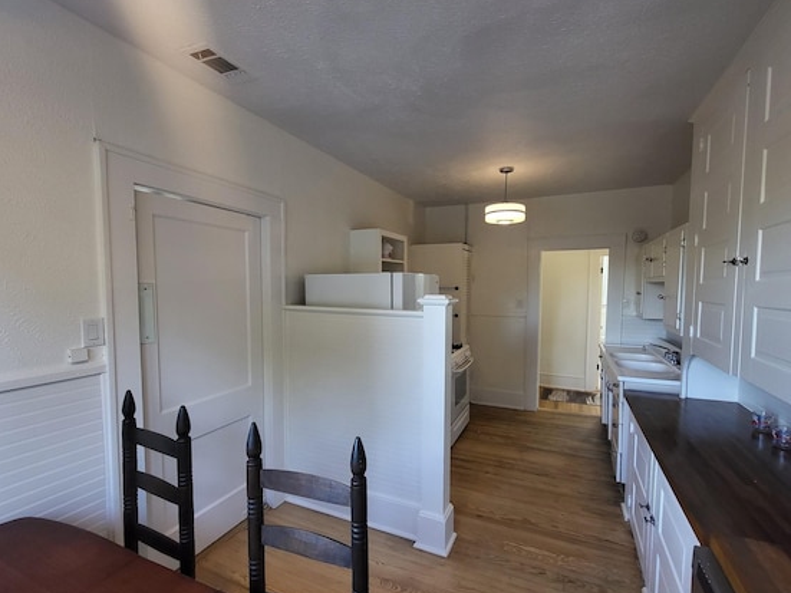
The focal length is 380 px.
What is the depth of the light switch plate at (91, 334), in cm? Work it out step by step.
Opposite edges: (93, 318), (93, 347)
Actual span: about 12.2 cm
Span in the image = 347 - 318 = 29 px
Distance from the camera = focal length * actual span / span in the image = 380 * 12.2 / 29 = 159.9 cm
